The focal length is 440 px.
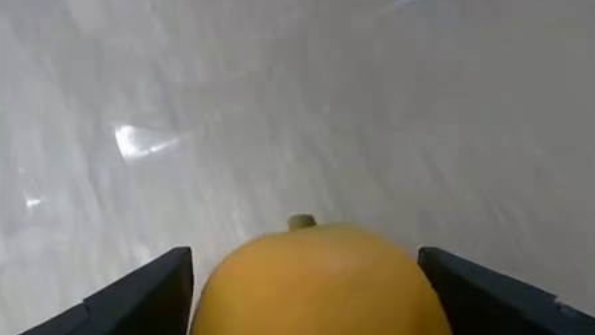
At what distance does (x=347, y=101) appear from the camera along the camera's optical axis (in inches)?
5.82

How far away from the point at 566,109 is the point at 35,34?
0.612 ft

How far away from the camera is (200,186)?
13.8 centimetres

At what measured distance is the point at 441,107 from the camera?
0.147 meters

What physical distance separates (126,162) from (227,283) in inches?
2.93

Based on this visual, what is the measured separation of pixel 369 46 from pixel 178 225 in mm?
88

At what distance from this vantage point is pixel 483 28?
15.7 cm

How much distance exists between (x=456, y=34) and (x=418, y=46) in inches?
0.54

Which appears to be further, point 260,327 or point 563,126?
point 563,126

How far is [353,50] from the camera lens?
154 mm

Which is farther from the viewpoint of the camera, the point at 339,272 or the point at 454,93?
the point at 454,93

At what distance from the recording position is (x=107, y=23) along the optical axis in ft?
0.521

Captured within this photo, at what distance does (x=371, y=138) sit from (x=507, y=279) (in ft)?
0.217

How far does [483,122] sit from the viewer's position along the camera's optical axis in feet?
0.477

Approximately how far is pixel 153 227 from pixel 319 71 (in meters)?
0.076

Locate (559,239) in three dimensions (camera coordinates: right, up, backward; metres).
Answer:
(0.078, -0.022, -0.133)

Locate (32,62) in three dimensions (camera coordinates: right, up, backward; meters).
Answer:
(-0.096, 0.038, -0.154)

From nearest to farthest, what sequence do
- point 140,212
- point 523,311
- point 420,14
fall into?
point 523,311 < point 140,212 < point 420,14

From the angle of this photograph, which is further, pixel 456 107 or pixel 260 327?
pixel 456 107

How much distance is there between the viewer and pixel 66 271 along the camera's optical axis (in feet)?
0.422

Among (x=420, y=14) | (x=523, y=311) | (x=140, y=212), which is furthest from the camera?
(x=420, y=14)

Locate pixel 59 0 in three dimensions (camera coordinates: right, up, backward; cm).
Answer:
(-9.0, 6.3, -16.2)

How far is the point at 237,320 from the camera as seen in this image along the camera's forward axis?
0.255 ft
